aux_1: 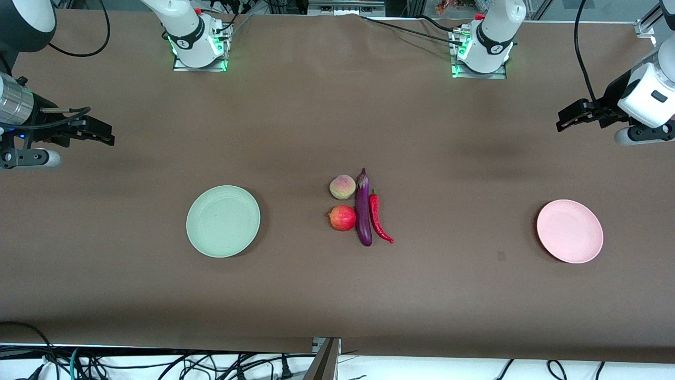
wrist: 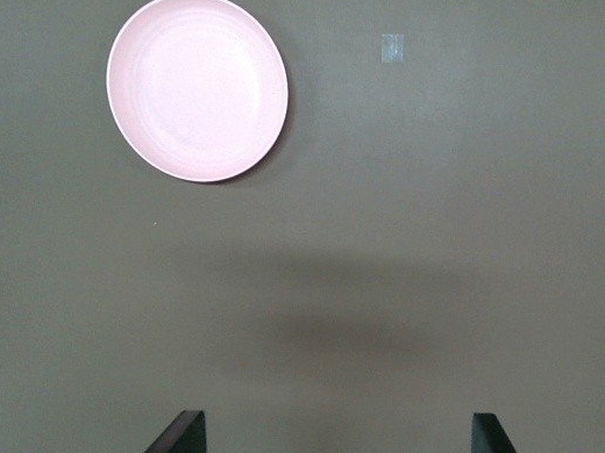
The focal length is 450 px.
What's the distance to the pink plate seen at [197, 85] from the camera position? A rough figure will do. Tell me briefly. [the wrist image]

About 51 cm from the camera.

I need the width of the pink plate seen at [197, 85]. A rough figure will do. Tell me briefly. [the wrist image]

Close to 20 cm.

